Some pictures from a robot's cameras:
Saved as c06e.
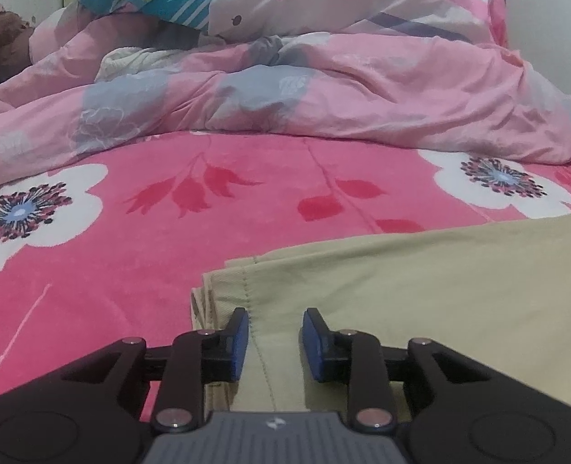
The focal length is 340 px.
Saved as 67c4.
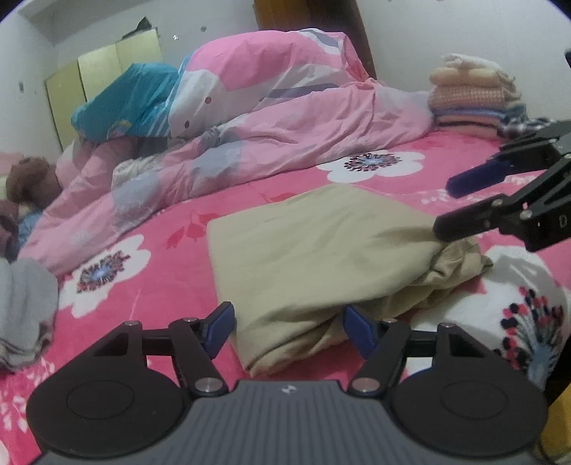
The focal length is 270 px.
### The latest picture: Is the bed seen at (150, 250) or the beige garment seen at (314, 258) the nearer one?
the beige garment

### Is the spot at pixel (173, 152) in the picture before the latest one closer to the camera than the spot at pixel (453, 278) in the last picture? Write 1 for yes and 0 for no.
0

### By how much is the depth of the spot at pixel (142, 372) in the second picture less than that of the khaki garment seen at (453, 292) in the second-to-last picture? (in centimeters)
11.1 cm

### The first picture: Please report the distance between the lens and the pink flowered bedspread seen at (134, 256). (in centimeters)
roughly 23.8 cm

